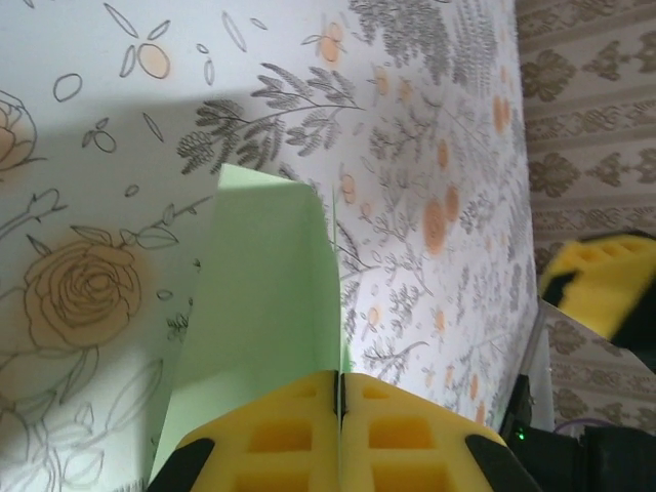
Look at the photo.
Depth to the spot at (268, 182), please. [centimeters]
Approx. 14.5cm.

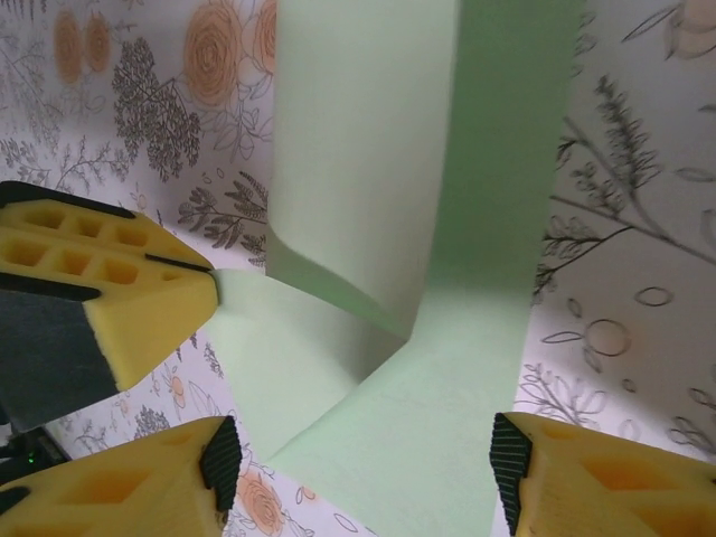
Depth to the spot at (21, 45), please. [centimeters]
Approx. 30.1cm.

